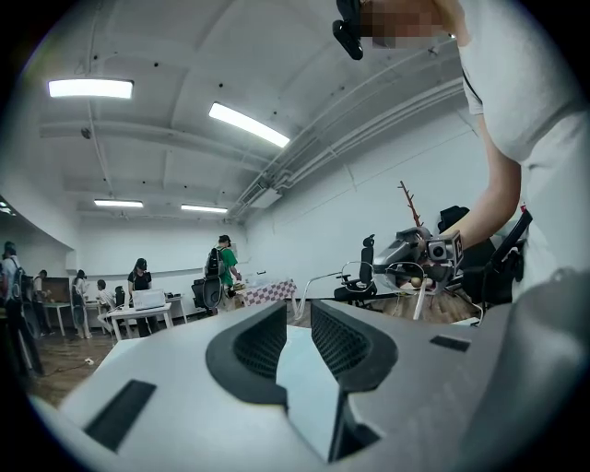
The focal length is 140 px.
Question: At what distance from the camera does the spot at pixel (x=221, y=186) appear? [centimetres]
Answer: 340.5 cm

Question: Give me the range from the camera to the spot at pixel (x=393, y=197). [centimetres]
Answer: 224.2 cm

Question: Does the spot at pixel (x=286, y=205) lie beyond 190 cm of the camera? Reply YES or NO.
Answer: YES

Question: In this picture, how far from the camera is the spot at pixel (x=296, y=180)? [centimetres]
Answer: 310.1 cm

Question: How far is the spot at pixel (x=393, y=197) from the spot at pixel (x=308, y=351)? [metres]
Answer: 2.756 m

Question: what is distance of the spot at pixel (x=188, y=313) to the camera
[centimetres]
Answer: 291.5 cm

